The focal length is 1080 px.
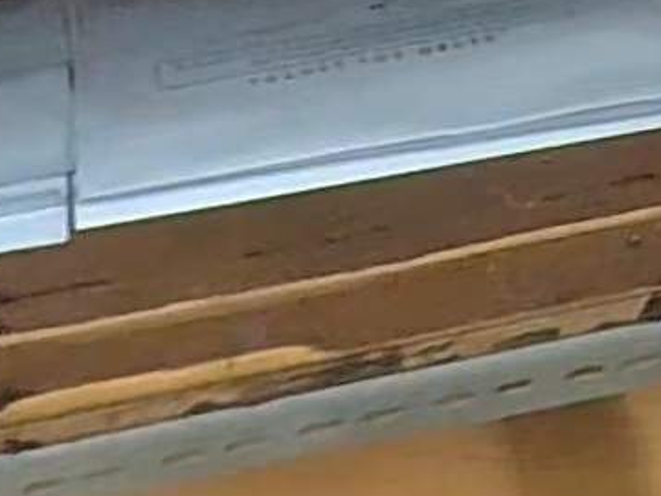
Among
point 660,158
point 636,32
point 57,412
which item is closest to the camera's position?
point 57,412

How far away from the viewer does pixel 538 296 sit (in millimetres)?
384

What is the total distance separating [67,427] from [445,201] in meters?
0.159

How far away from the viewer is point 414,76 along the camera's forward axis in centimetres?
44.9

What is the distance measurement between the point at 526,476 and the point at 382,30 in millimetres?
354

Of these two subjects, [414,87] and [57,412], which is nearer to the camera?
[57,412]

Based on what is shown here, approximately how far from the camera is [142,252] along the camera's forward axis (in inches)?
15.95

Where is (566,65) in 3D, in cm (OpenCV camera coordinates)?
(9.9, -7.7, 44.7)

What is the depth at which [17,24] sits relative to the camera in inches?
19.62

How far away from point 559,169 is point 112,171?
17.5 centimetres

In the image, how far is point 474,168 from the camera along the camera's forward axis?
0.418 m

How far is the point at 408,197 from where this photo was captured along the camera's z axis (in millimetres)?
410

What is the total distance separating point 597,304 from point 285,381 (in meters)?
0.115

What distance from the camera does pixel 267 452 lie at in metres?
0.401

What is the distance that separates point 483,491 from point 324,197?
13.16 inches

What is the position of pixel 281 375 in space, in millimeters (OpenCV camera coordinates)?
(-17, 44, 376)

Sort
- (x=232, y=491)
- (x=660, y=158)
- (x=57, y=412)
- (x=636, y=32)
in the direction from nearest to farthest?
1. (x=57, y=412)
2. (x=660, y=158)
3. (x=636, y=32)
4. (x=232, y=491)

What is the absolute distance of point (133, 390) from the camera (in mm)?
373

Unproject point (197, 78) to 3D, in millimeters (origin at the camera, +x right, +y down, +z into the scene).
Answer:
(-56, -72, 459)

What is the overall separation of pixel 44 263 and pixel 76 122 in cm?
6.8

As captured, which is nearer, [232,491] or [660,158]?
[660,158]

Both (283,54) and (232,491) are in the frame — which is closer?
(283,54)

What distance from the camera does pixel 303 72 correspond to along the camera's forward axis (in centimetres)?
45.5
